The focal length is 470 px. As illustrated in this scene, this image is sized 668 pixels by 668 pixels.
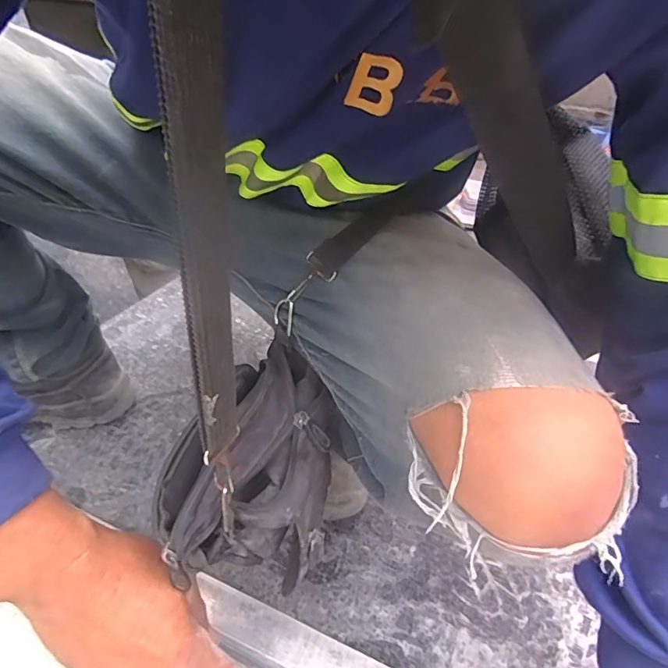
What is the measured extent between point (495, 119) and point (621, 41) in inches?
2.24

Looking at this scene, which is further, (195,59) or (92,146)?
(92,146)

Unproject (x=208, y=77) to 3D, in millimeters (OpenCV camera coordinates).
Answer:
(-44, -90, 164)

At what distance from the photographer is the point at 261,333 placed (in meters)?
0.845

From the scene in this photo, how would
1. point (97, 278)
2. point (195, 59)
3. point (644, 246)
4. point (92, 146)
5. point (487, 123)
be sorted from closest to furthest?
point (195, 59)
point (487, 123)
point (644, 246)
point (92, 146)
point (97, 278)

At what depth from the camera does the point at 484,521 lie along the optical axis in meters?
0.230

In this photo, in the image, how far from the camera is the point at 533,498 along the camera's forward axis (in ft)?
0.708

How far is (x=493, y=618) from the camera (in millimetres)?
473

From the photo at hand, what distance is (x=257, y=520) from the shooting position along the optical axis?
0.294m

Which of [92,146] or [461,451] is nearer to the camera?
[461,451]

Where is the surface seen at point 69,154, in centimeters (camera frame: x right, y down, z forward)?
(-20.4, -13.8, 36.0)

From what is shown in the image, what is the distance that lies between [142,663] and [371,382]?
0.213 m

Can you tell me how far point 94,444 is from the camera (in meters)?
0.614

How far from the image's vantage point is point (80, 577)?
26.7 cm

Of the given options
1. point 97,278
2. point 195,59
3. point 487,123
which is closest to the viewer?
point 195,59

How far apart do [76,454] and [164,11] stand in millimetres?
587

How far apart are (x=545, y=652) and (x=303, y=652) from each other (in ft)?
0.770

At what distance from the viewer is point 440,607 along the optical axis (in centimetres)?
47.8

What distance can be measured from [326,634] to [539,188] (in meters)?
0.432

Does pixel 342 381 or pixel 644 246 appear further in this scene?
pixel 342 381

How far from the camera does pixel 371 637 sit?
45.0cm

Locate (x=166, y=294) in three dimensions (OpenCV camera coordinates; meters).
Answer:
(-0.331, -0.078, 0.925)

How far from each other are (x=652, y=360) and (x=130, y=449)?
1.899 feet
